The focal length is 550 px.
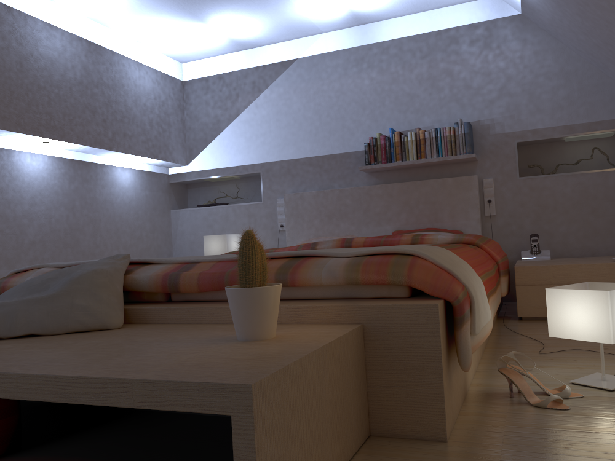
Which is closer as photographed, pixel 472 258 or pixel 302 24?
pixel 472 258

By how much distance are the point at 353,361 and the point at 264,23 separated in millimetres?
3751

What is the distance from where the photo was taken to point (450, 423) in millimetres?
1475

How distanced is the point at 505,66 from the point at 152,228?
3.37 m

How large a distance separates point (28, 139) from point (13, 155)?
0.16 meters

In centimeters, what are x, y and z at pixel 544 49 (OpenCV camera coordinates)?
(179, -137, 411)

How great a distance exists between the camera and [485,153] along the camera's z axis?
168 inches

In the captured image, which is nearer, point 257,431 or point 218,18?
point 257,431

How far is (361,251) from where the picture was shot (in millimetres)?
1733

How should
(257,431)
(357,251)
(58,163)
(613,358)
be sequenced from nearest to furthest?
1. (257,431)
2. (357,251)
3. (613,358)
4. (58,163)

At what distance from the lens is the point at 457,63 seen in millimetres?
4351

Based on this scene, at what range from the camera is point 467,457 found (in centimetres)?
131

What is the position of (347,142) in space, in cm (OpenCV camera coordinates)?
(34, -76, 470)

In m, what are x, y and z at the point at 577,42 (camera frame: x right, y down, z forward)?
(1.89, -1.32, 3.82)

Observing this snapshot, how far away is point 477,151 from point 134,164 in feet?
9.78

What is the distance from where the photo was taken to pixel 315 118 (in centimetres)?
481

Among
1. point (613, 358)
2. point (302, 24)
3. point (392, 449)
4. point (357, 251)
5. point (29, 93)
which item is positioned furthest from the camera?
point (302, 24)

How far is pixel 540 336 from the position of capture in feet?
9.05

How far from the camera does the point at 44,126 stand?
148 inches

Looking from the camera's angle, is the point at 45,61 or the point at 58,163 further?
the point at 58,163

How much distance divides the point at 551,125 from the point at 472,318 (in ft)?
9.95

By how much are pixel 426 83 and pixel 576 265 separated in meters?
1.99

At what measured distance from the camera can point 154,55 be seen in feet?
16.3
